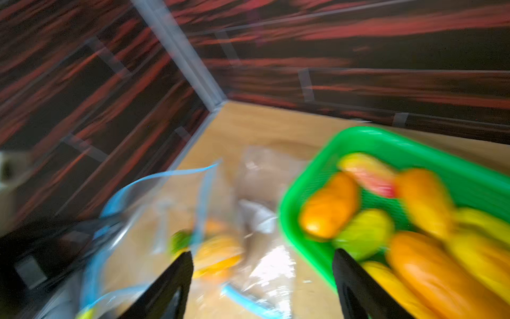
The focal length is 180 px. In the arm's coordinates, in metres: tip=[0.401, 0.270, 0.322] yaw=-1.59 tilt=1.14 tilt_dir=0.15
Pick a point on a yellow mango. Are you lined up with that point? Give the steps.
Yellow mango: pixel (422, 192)
Going straight down, the gripper lands at: (317, 291)
Error right in the image ≈ 0.192 m
Error up in the image ≈ 0.116 m
Image right, in the arm's axes = (cos(yaw), sin(yaw)) = (cos(-1.59), sin(-1.59)) = (-0.019, -1.000)
Image up, in the arm's axes = (-sin(yaw), cos(yaw)) = (1.000, -0.019)
Move = error right × image right + error up × image up = 0.192 × (-0.019, -1.000) + 0.116 × (1.000, -0.019) = (0.112, -0.194) m
New position = tip + move = (0.401, 0.270) + (0.112, -0.194) = (0.513, 0.076) m
Distance to move = √(0.112² + (-0.194)²) = 0.224 m
Lined up (within 0.02 m)? 0.224 ≥ 0.02, so no
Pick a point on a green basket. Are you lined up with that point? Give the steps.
Green basket: pixel (394, 147)
Going straight down, the gripper lands at: (317, 291)
Error right in the image ≈ 0.182 m
Error up in the image ≈ 0.197 m
Image right, in the arm's axes = (cos(yaw), sin(yaw)) = (cos(-1.59), sin(-1.59)) = (-0.019, -1.000)
Image up, in the arm's axes = (-sin(yaw), cos(yaw)) = (1.000, -0.019)
Move = error right × image right + error up × image up = 0.182 × (-0.019, -1.000) + 0.197 × (1.000, -0.019) = (0.194, -0.186) m
New position = tip + move = (0.401, 0.270) + (0.194, -0.186) = (0.595, 0.084) m
Distance to move = √(0.194² + (-0.186)²) = 0.269 m
Lined up (within 0.02 m)? 0.269 ≥ 0.02, so no
